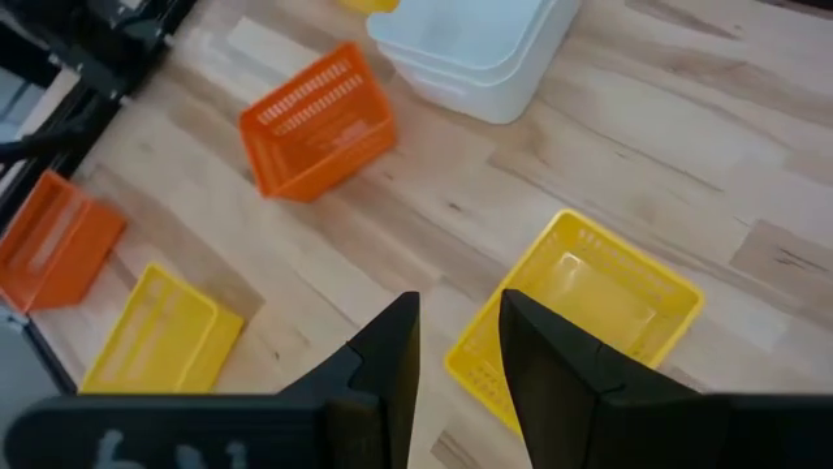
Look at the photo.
In image terms, the vertical direction the yellow basket at pixel (172, 339) must move to reach the white basket at pixel (492, 102) is up.
The orange basket at pixel (316, 129) is offset from the yellow basket at pixel (172, 339), in the camera's directions, by 6in right, 9in up and 0in back.
Horizontal move in the image needed to bring the white basket at pixel (492, 102) to the orange basket at pixel (316, 129): left.
